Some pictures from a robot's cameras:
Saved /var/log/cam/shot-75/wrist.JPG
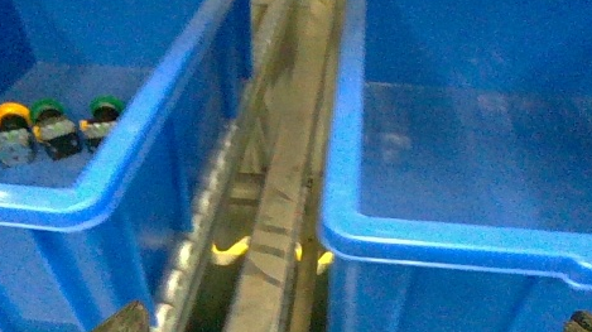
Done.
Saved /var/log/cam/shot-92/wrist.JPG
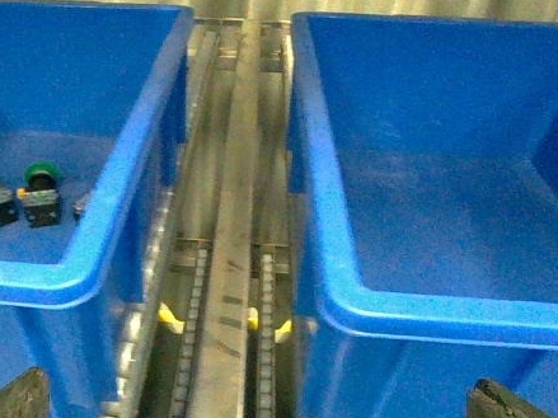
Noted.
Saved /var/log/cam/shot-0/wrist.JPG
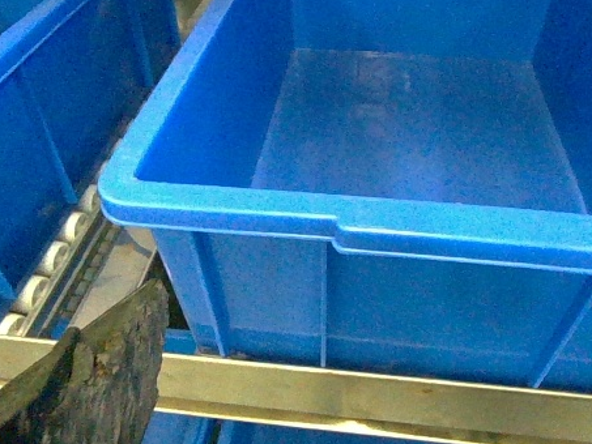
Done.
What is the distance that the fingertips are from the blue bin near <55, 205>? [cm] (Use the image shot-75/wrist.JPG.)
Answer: That's about 21.2 cm.
